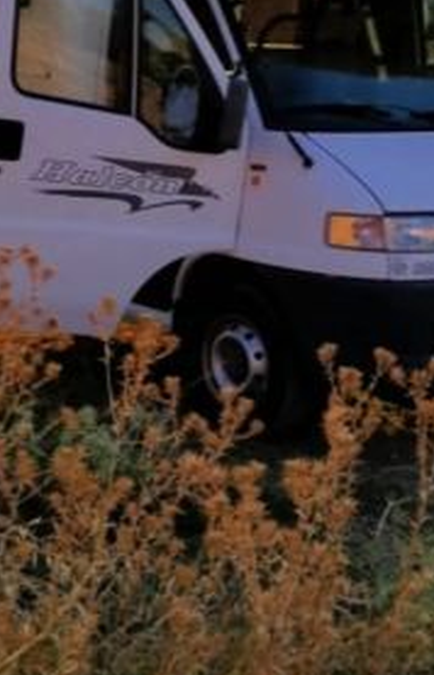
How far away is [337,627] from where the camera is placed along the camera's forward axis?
3404 mm

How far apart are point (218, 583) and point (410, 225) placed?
2.86 m

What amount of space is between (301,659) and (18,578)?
2.05ft

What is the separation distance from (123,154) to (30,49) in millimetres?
630

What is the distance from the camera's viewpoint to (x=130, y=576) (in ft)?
10.8

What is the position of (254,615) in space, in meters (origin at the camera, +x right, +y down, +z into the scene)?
(0.07, 0.51, 3.04)

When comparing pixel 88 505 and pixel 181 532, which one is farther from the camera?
pixel 181 532

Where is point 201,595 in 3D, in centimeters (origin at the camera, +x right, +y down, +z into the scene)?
(-3, 52, 337)

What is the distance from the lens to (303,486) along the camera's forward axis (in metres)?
3.10

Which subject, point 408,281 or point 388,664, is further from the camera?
point 408,281

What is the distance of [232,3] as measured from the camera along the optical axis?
6.58 meters

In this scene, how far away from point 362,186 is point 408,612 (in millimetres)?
2879

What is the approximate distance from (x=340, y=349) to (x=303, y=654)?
303 centimetres

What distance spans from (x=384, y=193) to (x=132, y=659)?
9.96 ft

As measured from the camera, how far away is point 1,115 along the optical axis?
6802mm

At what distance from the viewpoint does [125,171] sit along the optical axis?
6712mm

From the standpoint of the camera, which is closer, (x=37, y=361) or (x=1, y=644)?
(x=1, y=644)

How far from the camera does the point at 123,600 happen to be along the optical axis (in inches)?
130

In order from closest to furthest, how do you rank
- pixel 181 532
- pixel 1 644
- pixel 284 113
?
pixel 1 644
pixel 181 532
pixel 284 113

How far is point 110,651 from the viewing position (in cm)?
327

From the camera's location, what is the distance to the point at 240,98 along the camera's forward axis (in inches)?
240

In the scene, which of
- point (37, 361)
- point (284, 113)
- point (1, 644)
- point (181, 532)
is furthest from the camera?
point (284, 113)

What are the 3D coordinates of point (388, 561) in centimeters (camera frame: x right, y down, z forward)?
(45, 59, 437)
